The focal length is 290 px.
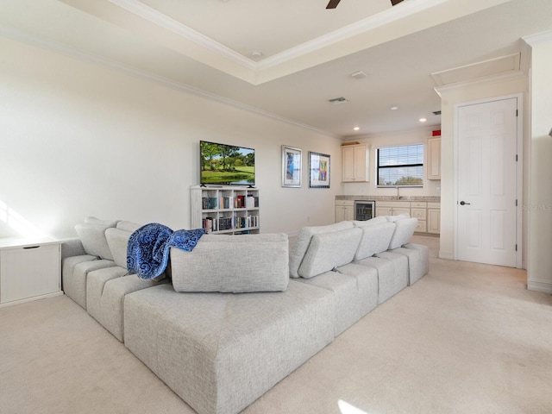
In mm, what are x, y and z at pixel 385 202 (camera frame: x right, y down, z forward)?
(2890, -125, 7664)

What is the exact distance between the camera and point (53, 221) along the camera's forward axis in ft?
11.2

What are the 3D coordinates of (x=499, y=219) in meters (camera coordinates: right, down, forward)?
(3.22, 0.18, 4.19)

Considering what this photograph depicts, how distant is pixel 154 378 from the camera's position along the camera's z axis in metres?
1.65

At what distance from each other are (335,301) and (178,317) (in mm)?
1045

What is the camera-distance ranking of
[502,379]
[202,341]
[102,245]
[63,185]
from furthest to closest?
[63,185], [102,245], [502,379], [202,341]

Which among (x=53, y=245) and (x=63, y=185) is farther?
(x=63, y=185)

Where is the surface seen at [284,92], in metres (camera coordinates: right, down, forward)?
(0.14, -1.93, 4.93)

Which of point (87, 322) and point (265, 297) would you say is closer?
point (265, 297)

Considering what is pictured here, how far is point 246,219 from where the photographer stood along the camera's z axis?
18.0ft

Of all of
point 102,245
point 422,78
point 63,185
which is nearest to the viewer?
point 102,245

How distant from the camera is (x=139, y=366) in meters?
1.76

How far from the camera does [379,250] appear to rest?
3111 mm

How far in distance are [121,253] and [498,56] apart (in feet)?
15.7

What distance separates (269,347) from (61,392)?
44.5 inches

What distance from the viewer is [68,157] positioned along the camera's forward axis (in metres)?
3.50

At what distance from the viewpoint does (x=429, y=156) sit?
723cm

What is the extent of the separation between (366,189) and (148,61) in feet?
21.2

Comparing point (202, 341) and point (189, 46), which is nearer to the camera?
point (202, 341)

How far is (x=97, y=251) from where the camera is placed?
10.0 feet

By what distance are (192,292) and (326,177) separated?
6.62m

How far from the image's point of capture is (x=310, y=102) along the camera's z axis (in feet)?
17.8

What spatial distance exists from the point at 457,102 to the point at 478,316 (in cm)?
342
